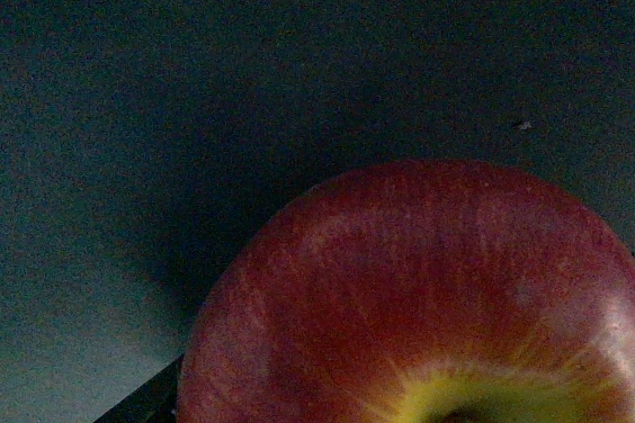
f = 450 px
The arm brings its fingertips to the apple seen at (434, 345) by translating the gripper 0.002 meters to the right, 0.031 meters up and 0.031 meters back.
